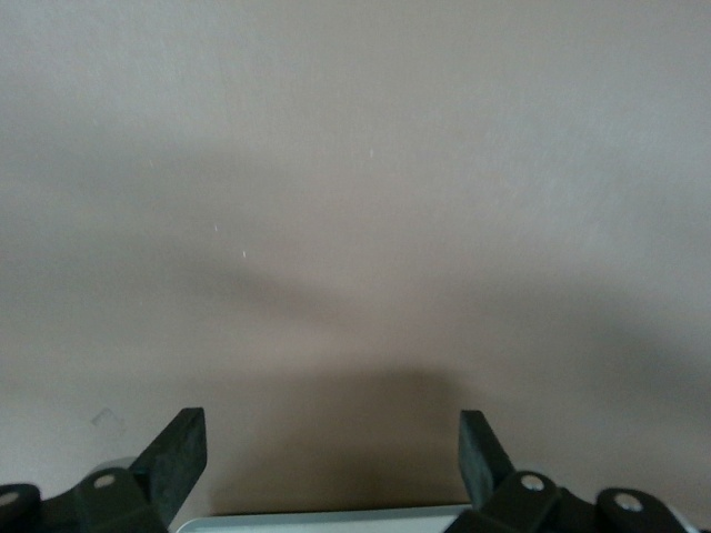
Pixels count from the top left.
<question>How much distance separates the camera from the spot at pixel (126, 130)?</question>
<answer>about 280 mm</answer>
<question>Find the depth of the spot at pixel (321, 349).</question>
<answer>about 314 mm</answer>
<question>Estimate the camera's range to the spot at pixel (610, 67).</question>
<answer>about 268 mm</answer>
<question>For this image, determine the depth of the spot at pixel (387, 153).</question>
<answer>about 282 mm</answer>
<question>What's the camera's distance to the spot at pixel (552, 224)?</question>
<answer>about 291 mm</answer>
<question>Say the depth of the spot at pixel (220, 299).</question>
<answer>about 306 mm</answer>
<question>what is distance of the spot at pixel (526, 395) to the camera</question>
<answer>about 320 mm</answer>
